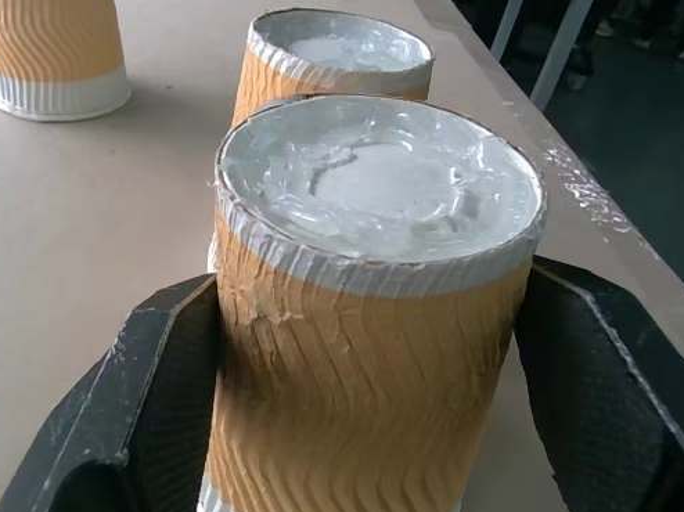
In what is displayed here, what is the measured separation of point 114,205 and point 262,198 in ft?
0.492

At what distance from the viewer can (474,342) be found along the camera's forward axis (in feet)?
0.270

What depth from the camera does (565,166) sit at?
0.312 metres

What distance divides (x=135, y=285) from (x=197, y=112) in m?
0.133

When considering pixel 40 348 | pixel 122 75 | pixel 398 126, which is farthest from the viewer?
pixel 122 75

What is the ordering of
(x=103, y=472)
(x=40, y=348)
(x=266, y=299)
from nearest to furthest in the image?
(x=103, y=472) → (x=266, y=299) → (x=40, y=348)

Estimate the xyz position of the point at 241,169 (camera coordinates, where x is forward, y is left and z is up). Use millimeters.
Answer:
(89, 16, 14)

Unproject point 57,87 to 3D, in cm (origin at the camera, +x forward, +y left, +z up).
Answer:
(24.3, 13.1, 7.8)

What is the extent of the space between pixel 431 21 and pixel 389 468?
48.7 centimetres

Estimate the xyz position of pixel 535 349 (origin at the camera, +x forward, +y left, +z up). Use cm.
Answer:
(9.5, -3.3, -1.6)

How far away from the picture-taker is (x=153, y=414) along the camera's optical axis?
63 mm

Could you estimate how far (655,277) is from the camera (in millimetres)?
240

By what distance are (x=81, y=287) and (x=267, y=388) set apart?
11.7cm

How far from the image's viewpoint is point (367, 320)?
0.075m

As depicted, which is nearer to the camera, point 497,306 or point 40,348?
point 497,306

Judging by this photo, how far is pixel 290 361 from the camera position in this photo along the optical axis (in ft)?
0.262

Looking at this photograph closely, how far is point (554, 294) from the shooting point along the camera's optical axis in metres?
0.089

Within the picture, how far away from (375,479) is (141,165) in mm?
191

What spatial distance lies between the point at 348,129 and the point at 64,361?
10.6 cm

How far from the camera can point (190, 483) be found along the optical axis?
0.257ft

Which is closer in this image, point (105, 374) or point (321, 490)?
point (105, 374)

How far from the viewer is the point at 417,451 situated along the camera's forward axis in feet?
0.284
